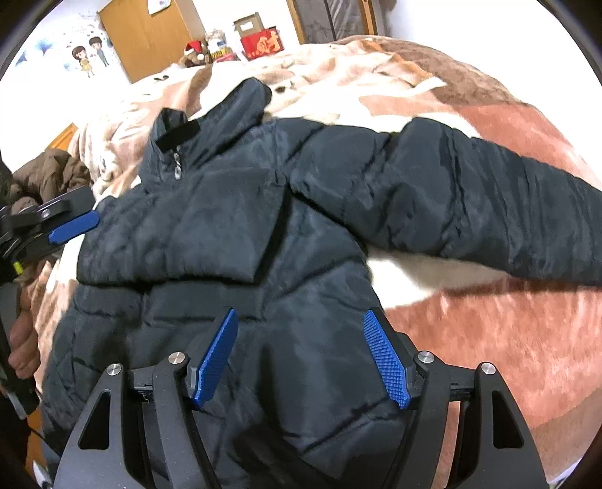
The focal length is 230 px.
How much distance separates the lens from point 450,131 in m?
0.17

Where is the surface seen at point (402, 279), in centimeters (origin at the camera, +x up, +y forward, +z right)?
(-2.3, 18.5, 8.9)

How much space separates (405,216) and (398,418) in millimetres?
140

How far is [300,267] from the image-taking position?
0.593 ft

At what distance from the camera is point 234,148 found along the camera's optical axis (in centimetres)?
29.1

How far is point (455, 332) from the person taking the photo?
0.14m

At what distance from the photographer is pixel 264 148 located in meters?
0.27

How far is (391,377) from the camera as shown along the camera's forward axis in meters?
0.07

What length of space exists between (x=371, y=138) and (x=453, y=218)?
5.37 inches

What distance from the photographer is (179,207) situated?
0.22 m

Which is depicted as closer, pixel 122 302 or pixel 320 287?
pixel 320 287

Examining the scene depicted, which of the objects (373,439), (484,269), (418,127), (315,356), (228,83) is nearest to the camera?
(373,439)

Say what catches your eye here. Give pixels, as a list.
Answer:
- patterned blanket (508,339)

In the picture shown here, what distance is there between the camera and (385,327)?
0.09 meters

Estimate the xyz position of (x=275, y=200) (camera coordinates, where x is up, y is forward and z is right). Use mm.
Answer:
(48, 208, -22)

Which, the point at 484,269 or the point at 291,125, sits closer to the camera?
the point at 484,269

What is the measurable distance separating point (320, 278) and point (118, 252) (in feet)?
0.82

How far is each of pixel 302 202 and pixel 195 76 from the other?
26.13 inches
